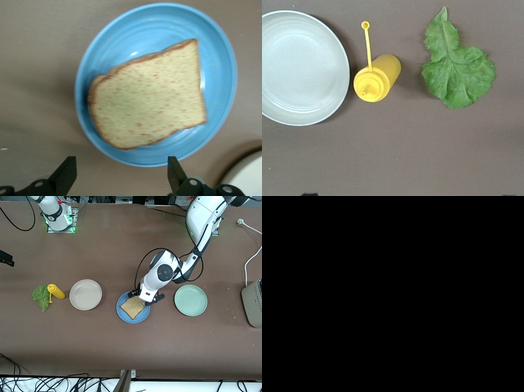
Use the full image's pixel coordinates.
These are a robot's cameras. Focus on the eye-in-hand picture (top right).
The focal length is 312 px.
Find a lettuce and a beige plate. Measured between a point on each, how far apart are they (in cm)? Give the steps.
Lettuce: at (455, 66), depth: about 52.8 cm
Beige plate: at (292, 67), depth: about 54.4 cm
Gap across the image: about 28.5 cm
Depth gap = 54.4 - 52.8 = 1.6 cm
Total distance = sqrt(gap across the image^2 + depth gap^2) = sqrt(28.5^2 + 1.6^2) = 28.5 cm
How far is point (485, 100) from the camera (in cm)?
55.7
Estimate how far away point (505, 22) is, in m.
0.523
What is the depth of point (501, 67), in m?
0.542
